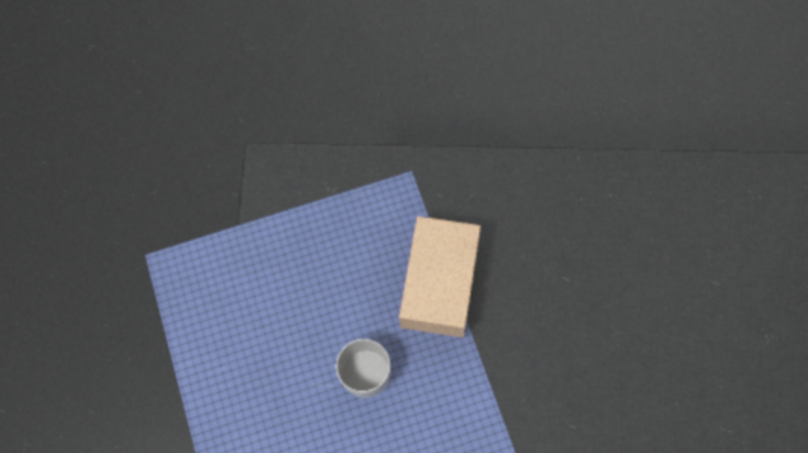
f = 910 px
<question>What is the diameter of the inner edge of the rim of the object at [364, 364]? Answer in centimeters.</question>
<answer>6.1 centimetres</answer>
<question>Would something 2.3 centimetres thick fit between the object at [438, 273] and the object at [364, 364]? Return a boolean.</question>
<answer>true</answer>
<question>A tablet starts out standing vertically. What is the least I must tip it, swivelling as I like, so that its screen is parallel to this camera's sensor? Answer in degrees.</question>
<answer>69°</answer>
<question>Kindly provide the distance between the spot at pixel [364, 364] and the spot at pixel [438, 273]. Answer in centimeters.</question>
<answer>14.4 centimetres</answer>
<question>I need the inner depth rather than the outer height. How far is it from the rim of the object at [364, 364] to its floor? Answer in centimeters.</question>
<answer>4.6 centimetres</answer>
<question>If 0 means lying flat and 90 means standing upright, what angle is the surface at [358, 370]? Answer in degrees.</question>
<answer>0°</answer>
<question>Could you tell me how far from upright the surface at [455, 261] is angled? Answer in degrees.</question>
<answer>90°</answer>
